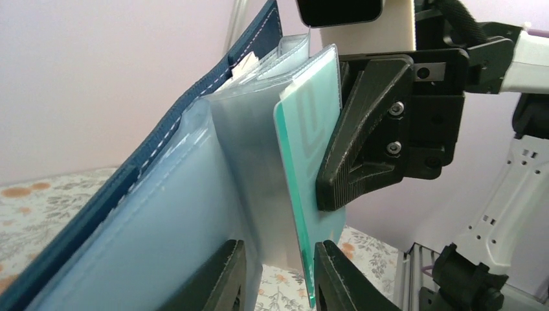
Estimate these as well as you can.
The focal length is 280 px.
Along the gripper's forward direction, how far do the fingertips have left to the light teal credit card at column 307, row 109 (millimetres)? Just the number. 14
Quick one: in the hand's frame, is the light teal credit card at column 307, row 109 up or down from the tool line, and how far (millimetres)? 47 up
The gripper needs to line up with the light teal credit card at column 307, row 109; what side-to-side move does that take (millimetres)? 8 right
